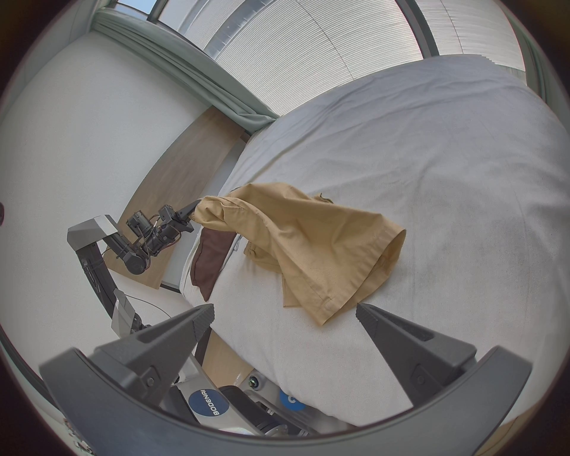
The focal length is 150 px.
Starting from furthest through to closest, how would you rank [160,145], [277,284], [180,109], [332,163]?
[180,109], [160,145], [332,163], [277,284]

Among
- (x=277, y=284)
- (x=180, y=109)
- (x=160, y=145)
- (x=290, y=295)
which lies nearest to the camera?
(x=290, y=295)

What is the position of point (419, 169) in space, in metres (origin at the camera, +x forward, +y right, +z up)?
(0.244, 0.281, 0.122)

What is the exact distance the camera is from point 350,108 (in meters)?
0.521

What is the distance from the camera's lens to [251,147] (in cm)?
110.3

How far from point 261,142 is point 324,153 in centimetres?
71.7

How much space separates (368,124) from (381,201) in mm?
324

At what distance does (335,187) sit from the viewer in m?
0.380

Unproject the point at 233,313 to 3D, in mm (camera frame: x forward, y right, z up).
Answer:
(404, -150, -252)

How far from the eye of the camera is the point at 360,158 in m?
0.366

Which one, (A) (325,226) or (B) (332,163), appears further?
(B) (332,163)

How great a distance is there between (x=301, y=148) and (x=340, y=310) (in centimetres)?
58.9

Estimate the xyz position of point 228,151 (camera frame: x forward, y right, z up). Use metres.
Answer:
(1.188, -0.477, 0.649)

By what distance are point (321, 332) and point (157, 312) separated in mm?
1058

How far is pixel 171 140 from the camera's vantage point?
2.873 ft

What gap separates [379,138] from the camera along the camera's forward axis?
1.154 ft

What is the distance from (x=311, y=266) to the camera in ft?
0.829

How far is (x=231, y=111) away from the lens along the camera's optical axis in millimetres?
1050

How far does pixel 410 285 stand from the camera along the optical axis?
0.609 feet

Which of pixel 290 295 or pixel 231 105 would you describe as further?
pixel 231 105

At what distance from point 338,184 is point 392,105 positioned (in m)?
0.390

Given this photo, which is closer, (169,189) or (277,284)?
(277,284)

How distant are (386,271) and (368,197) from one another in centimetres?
16.4
